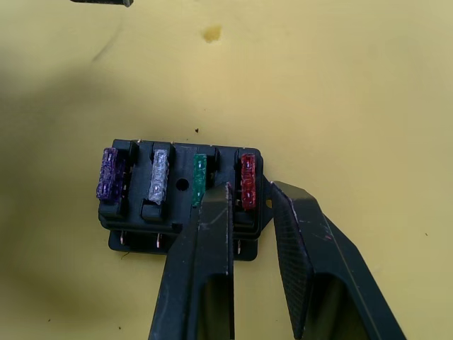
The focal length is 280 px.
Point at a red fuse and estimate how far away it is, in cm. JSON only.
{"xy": [247, 180], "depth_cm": 10.6}
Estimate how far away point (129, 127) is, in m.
0.141
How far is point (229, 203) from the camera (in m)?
0.087
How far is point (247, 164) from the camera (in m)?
0.108
